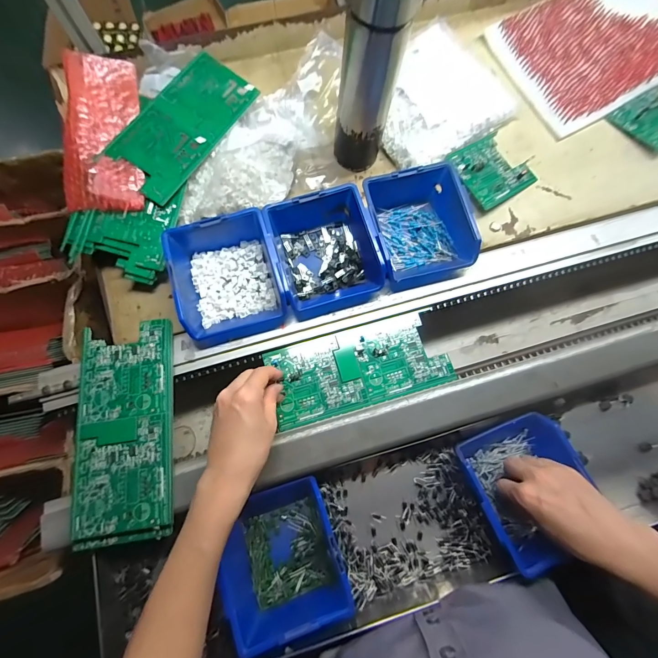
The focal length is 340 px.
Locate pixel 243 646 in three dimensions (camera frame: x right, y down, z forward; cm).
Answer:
(-8.2, 30.4, 32.6)

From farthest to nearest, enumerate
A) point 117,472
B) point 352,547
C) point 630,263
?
1. point 630,263
2. point 352,547
3. point 117,472

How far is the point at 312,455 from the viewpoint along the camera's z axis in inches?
14.71

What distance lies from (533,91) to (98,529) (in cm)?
79.9

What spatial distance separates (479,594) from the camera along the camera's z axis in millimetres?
311

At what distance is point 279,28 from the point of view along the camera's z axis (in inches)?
19.64

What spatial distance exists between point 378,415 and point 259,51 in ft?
1.820

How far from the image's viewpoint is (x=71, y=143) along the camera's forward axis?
1.338ft

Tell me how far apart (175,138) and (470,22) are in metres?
0.512

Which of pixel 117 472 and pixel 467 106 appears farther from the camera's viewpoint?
pixel 467 106

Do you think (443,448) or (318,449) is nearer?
(318,449)

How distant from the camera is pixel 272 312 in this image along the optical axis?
427 millimetres

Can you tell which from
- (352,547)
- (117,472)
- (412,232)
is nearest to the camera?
(117,472)

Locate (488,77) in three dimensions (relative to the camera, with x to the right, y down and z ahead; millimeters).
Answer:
(236, -374, 507)

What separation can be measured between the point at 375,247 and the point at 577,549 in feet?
1.160

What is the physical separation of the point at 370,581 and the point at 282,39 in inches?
29.09

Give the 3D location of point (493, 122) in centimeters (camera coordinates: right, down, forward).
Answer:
(24.1, -30.1, 49.8)

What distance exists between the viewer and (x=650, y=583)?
0.279 m

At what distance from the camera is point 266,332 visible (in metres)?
0.420

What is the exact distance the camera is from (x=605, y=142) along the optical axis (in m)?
0.516

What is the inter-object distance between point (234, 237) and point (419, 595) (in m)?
0.486

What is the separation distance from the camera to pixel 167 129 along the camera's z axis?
0.441 metres

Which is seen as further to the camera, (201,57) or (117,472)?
(201,57)
